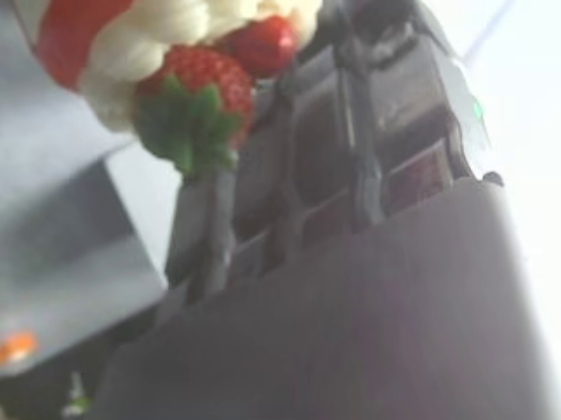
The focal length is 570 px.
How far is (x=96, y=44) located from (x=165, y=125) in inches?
0.79

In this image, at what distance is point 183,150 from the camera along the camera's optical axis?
108 millimetres

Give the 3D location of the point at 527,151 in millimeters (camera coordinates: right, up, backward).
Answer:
(184, 45, -452)

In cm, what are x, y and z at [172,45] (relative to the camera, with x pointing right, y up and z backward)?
(-2.1, 3.1, -10.6)

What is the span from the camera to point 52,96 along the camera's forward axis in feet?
0.628

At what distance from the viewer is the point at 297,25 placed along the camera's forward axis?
116 mm

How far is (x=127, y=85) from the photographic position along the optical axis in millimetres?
109

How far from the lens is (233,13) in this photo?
0.106 meters

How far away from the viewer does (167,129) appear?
0.356 feet

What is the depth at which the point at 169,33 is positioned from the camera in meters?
0.101

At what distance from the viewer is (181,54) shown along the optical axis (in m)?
0.107

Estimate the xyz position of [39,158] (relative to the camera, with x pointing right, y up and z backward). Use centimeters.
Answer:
(-10.1, 2.1, -23.0)

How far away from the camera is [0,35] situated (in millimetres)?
149
